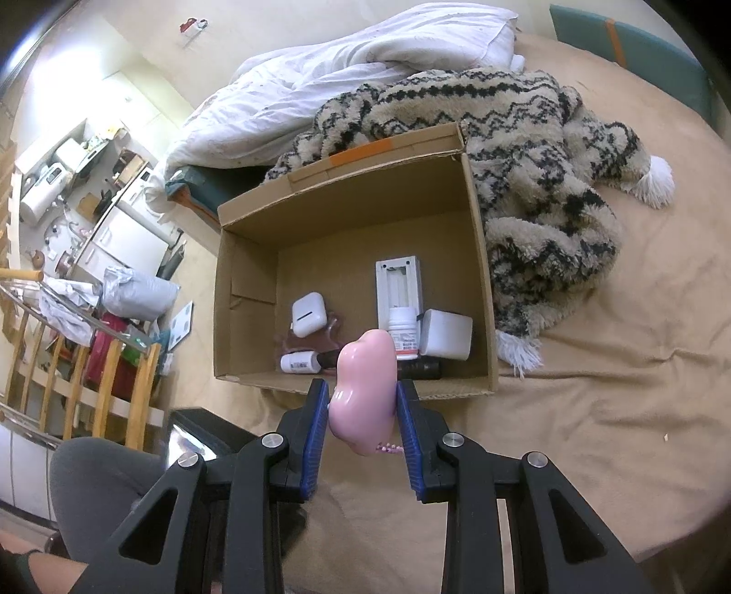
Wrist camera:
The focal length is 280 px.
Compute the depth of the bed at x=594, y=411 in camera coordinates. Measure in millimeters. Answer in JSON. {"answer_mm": 181}
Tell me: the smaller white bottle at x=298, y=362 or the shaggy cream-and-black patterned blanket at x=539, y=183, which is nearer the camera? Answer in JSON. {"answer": "shaggy cream-and-black patterned blanket"}
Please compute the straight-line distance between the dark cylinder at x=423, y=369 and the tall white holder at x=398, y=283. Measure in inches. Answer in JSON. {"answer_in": 3.7}
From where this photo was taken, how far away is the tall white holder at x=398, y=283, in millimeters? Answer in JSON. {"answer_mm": 291}
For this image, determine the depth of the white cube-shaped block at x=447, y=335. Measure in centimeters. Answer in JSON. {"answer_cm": 24.5}
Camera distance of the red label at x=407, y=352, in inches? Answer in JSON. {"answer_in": 9.8}
